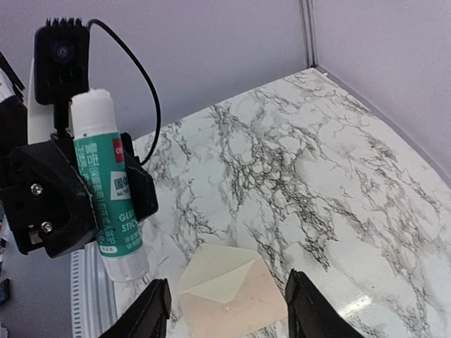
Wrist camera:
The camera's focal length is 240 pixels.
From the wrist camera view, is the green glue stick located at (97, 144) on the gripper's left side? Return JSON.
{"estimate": true}
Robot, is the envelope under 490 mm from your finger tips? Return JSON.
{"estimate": true}
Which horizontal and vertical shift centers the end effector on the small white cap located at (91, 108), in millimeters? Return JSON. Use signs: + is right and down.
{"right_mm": -47, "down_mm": -72}
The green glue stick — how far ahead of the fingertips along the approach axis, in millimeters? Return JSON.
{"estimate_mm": 14}
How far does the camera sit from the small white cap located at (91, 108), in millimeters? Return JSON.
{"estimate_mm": 79}
